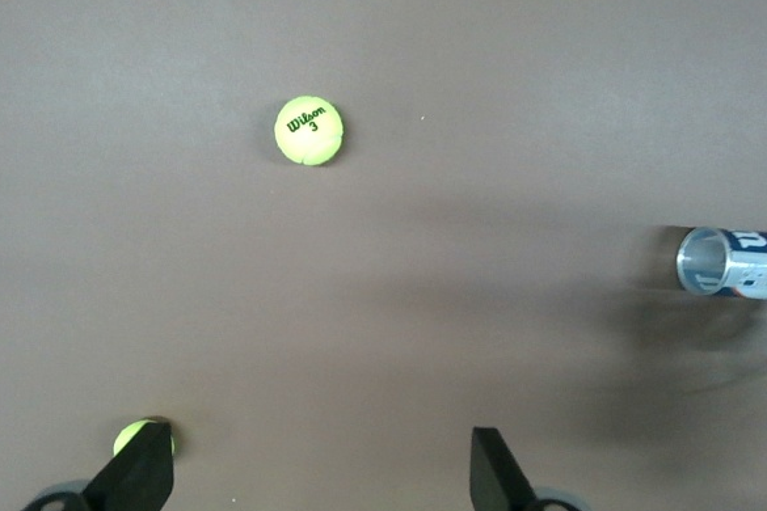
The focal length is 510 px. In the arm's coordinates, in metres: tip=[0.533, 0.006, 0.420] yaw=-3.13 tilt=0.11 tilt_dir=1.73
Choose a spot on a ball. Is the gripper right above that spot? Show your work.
Ball: at (307, 127)
Going straight down, the gripper lands at: (339, 246)
Error right in the image: about -0.028 m
Error up in the image: about 0.127 m
Image right, in the arm's axes = (cos(yaw), sin(yaw)) = (cos(-3.13), sin(-3.13)) = (-1.000, -0.012)
Image up, in the arm's axes = (-sin(yaw), cos(yaw)) = (0.012, -1.000)
Move = error right * image right + error up * image up = -0.028 * (-1.000, -0.012) + 0.127 * (0.012, -1.000) = (0.030, -0.127) m
Target = tip + move = (0.533, 0.006) + (0.030, -0.127) = (0.563, -0.121) m
Length of the move = sqrt(0.030^2 + (-0.127)^2) = 0.130 m
Lined up (within 0.02 m)? 0.130 >= 0.02, so no
